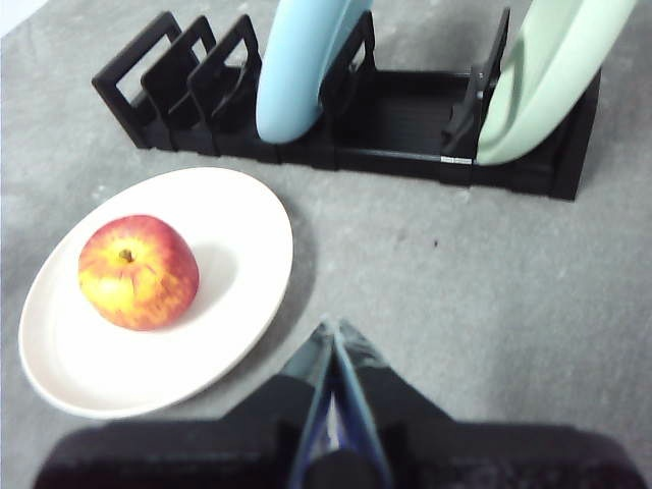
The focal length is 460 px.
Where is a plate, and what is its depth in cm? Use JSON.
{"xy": [234, 223], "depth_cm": 36.1}
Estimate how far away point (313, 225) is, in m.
0.353
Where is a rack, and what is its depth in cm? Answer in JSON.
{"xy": [409, 131], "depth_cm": 38.5}
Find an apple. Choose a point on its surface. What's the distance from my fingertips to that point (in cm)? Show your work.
Where the fingertips would meet: at (333, 331), depth ≈ 13.4 cm
Apple: at (138, 271), depth ≈ 27.5 cm
Forward = object depth - fingertip depth = 27.5 - 13.4 = 14.1 cm
Right of the fingertips ≈ -11.7 cm
Down from the fingertips ≈ -0.9 cm
Distance = √(forward² + right² + down²) = √(14.1² + (-11.7)² + (-0.9)²) = 18.3 cm
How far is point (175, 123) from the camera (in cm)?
43.4
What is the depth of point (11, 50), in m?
0.705
